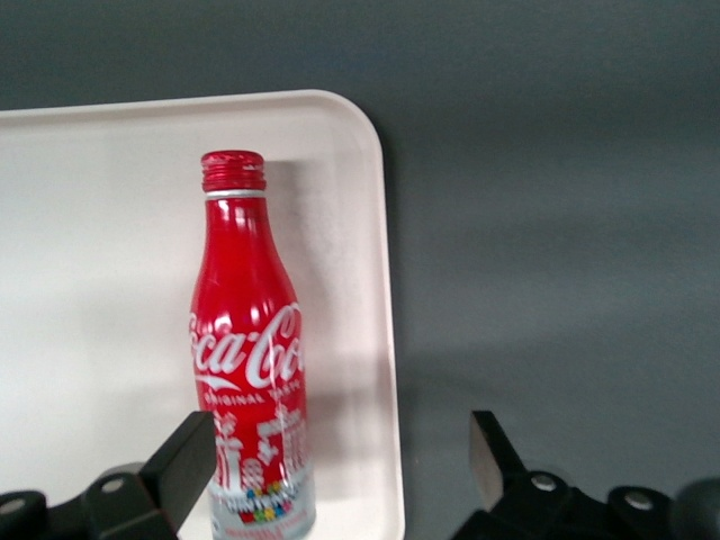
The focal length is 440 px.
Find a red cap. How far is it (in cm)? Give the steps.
Location: (228, 169)
Opposite edges: (203, 171), (262, 169)
Apparent size = sqrt((262 - 203)^2 + (171 - 169)^2) = 59 px
Actual size: about 2.6 cm
Distance = focal length * actual size / apparent size = 440 * 2.6 / 59 = 19.4 cm
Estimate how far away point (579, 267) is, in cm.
24.5
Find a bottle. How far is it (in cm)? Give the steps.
Location: (245, 317)
Opposite edges: (193, 349), (299, 342)
Apparent size = sqrt((299 - 193)^2 + (349 - 342)^2) = 106 px
Actual size: about 4.7 cm
Distance = focal length * actual size / apparent size = 440 * 4.7 / 106 = 19.5 cm
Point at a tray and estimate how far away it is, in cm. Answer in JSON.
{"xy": [104, 210], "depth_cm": 23.4}
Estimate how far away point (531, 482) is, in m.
0.095
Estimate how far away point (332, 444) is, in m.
0.250
